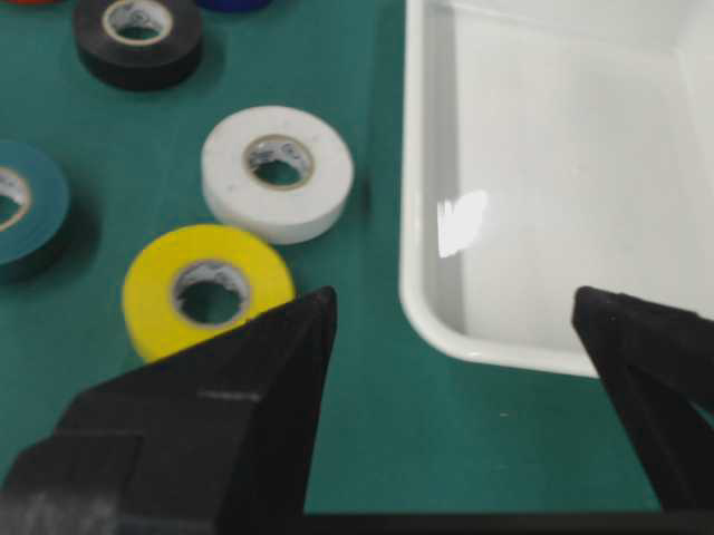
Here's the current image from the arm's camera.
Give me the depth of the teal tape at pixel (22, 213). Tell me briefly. The depth of the teal tape at pixel (22, 213) is 33.0 centimeters.
